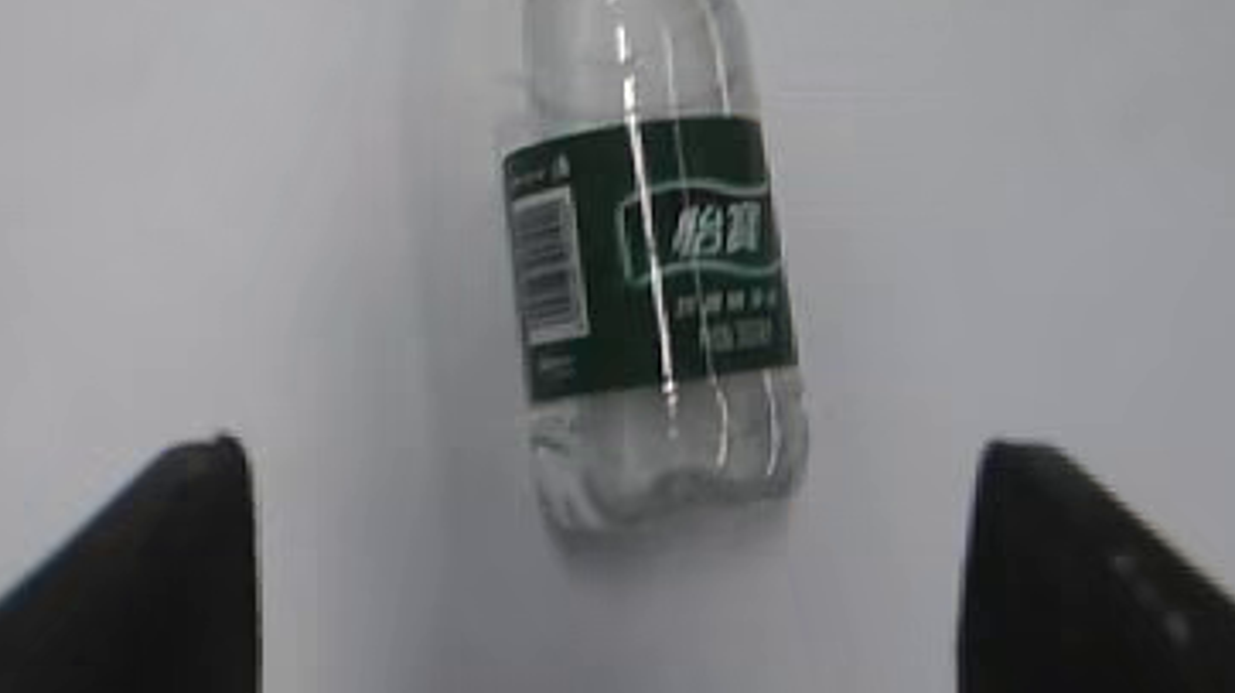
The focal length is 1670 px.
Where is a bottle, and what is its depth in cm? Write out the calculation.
Pixel: (663, 394)
Endpoints: (504, 145), (755, 114)
Apparent size = √((755 − 504)² + (145 − 114)²) = 253 px
True size ≈ 5.4 cm
Distance = focal length × true size / apparent size = 1670 × 5.4 / 253 = 35.6 cm
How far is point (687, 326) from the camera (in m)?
0.341
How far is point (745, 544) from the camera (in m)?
0.388
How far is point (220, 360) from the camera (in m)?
0.383
